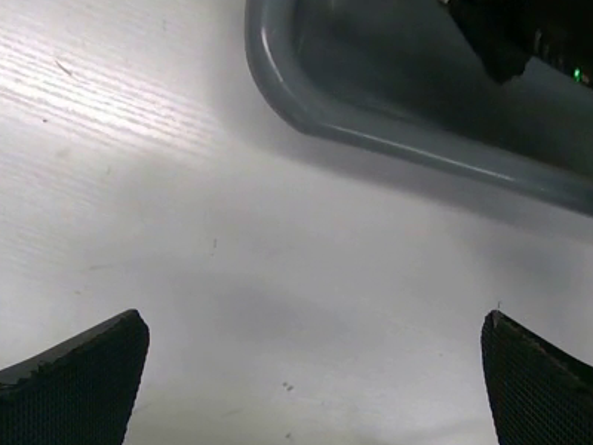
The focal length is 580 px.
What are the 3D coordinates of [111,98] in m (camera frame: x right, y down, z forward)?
(-0.117, -0.079, 0.383)

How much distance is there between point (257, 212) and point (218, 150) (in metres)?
0.050

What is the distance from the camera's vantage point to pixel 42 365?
10.5 cm

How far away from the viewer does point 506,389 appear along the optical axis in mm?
120

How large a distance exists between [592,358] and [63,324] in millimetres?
437

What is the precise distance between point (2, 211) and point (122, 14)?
145 millimetres

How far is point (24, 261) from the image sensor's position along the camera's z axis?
382mm

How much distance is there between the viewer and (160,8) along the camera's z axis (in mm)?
384

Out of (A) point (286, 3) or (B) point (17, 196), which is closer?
(A) point (286, 3)

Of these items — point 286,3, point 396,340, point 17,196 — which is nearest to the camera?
point 286,3

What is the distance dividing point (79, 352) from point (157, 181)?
292 mm

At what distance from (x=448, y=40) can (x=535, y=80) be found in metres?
0.081

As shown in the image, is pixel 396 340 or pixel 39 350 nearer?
pixel 39 350

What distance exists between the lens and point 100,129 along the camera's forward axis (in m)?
0.384

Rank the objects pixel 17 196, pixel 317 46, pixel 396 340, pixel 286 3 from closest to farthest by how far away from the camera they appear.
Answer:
pixel 286 3 < pixel 17 196 < pixel 317 46 < pixel 396 340

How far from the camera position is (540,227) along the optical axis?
1.542ft

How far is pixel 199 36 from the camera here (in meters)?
0.391

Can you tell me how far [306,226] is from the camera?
0.422 m

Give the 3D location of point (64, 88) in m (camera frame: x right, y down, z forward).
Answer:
(-0.144, -0.083, 0.376)

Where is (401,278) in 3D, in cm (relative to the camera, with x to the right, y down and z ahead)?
(8.1, 4.3, 44.5)

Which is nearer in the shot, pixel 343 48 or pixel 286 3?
pixel 286 3

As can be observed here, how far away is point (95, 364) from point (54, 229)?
29.1 cm

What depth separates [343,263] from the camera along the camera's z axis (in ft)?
1.418
